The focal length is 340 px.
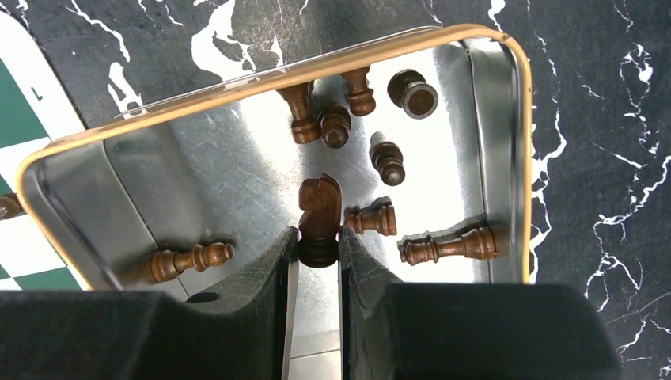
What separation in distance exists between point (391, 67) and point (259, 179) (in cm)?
8.5

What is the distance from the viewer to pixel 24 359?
3.0cm

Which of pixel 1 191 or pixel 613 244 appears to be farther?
pixel 613 244

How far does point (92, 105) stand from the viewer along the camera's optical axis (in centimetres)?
16.4

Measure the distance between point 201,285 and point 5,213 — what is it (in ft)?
0.36

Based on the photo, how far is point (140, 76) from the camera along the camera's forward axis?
0.16 meters

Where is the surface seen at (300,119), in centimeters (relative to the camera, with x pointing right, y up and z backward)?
(-1.5, 3.2, -14.7)

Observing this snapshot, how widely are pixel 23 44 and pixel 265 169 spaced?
0.390ft

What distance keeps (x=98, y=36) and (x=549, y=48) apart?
20.3 cm

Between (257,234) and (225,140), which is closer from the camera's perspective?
(225,140)

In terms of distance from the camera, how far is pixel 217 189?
0.591ft

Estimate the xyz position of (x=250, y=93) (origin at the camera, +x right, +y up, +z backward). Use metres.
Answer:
(-0.027, 0.031, -0.107)

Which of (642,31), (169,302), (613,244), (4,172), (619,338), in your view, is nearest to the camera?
(169,302)

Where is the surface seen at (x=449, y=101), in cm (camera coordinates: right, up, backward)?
(5.4, 4.3, -16.1)

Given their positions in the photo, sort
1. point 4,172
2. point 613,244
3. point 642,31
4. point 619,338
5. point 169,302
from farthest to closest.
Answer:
1. point 619,338
2. point 613,244
3. point 4,172
4. point 642,31
5. point 169,302

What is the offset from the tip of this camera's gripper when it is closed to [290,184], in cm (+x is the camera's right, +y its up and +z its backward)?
(-1.6, 2.3, -3.1)

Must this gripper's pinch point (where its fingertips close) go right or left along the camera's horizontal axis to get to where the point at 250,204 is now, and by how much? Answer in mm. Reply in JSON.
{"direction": "left", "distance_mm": 38}

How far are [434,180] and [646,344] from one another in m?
0.21

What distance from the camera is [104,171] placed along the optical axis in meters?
0.17

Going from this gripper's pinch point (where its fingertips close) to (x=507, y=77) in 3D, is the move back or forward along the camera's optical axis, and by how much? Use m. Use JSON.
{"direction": "back", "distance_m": 0.031}

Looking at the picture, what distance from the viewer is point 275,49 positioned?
0.504ft

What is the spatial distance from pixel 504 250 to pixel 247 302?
0.14 meters

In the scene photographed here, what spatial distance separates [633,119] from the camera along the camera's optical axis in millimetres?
169

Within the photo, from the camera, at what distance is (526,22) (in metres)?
0.15

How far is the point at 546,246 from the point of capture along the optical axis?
0.663 ft

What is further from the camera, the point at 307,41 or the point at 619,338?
the point at 619,338

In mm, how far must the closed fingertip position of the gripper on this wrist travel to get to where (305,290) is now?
76
